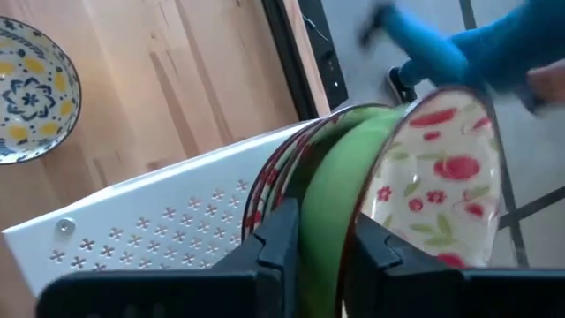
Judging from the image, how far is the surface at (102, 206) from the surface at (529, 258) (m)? 2.222m
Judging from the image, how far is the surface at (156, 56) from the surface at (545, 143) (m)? 2.158m
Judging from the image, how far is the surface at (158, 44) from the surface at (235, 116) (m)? 0.113m
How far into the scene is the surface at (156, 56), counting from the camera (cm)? 31.2cm
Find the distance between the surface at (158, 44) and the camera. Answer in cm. 31.2cm
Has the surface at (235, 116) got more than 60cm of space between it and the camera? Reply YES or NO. NO
